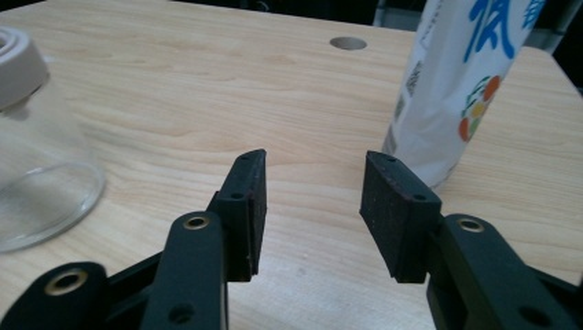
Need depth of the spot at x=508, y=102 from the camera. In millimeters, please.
287 mm, roughly.
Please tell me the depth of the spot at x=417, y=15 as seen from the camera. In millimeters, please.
Roughly 1401 mm from the viewpoint.
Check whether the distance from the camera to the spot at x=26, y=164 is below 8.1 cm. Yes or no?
no
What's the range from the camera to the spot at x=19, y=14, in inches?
It's 18.5 in away.
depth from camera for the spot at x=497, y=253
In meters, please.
Close to 0.059 m.
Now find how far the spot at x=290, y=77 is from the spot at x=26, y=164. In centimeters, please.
23.5 cm
